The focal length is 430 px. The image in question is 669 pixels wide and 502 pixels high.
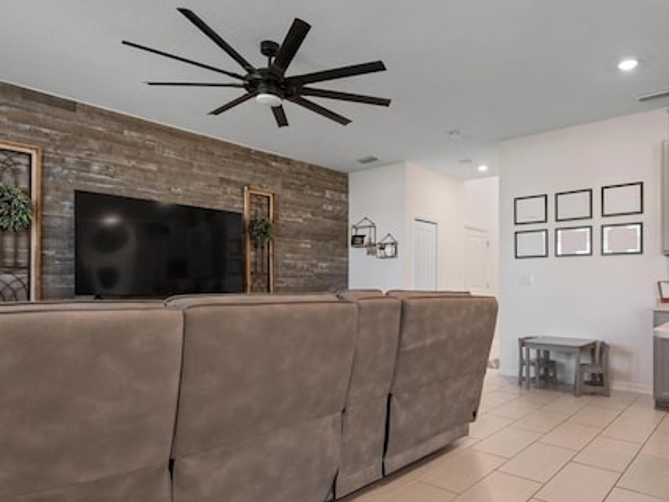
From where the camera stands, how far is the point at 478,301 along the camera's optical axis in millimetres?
2444

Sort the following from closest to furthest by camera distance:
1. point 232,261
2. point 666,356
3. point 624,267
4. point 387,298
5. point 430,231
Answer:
point 387,298
point 666,356
point 624,267
point 232,261
point 430,231

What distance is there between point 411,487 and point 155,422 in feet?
4.48

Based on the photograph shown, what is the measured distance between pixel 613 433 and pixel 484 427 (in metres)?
0.88

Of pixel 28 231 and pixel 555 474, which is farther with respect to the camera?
pixel 28 231

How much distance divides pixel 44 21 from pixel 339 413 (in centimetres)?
322

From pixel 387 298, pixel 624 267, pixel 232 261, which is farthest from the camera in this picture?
pixel 232 261

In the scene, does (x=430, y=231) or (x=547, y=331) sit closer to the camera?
(x=547, y=331)

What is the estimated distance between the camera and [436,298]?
2212mm

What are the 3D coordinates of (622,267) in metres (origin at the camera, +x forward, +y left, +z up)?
(3.91, -2.87, -0.16)

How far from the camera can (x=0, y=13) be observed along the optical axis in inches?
128

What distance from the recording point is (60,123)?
4.50 m

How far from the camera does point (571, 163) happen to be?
4.40 metres

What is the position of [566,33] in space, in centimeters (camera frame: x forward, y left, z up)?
(285, -159, 148)

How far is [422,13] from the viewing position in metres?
2.80

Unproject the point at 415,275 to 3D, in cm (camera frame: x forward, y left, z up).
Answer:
(607, -119, -36)

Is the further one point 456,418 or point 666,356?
point 666,356

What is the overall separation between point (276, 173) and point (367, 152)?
1.24m

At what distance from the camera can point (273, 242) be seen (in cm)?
587

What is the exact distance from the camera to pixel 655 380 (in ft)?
10.6

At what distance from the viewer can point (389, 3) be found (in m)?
2.76

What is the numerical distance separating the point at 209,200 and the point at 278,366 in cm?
414

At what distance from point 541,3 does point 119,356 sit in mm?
2884
